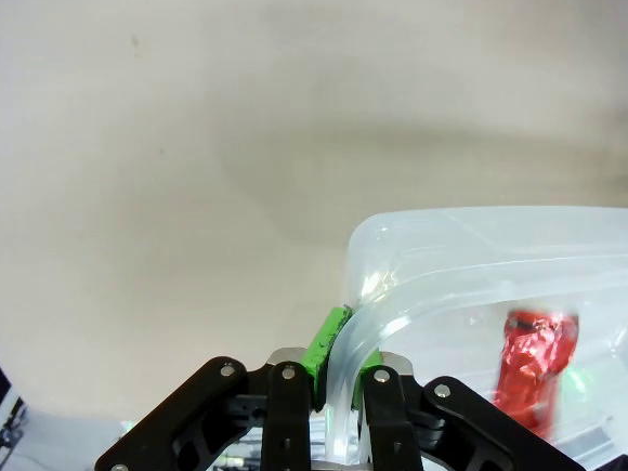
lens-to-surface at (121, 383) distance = 40.9cm.
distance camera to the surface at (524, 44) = 26.8cm.
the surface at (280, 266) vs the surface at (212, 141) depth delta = 5.3cm.
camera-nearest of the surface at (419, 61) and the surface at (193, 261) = The surface at (419, 61).
